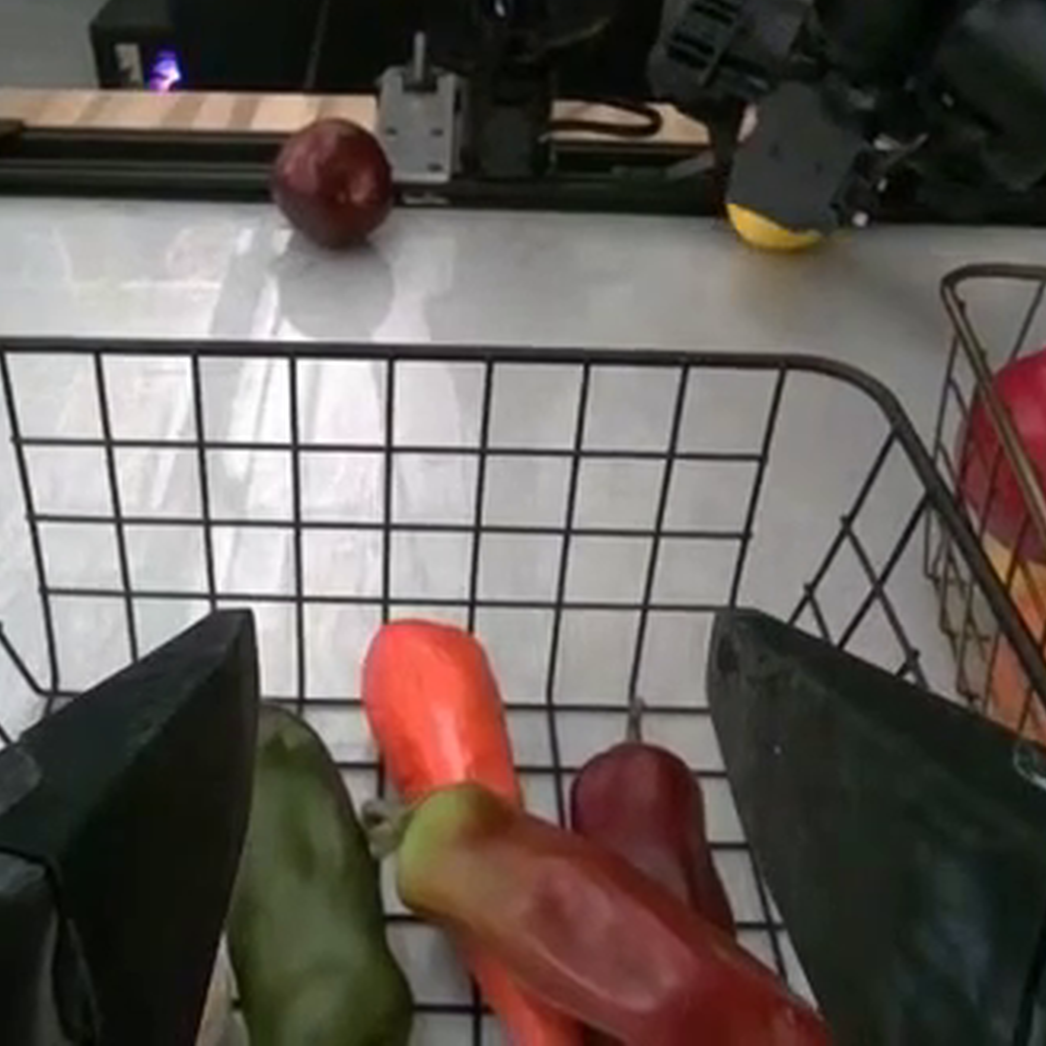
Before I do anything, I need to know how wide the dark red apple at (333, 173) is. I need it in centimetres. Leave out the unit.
6.8
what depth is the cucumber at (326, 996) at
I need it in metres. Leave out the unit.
0.246
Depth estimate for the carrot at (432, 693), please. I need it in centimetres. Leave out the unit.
30.9
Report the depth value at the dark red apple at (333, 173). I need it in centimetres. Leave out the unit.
56.1
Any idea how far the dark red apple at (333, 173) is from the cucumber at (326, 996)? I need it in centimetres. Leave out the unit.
42.9
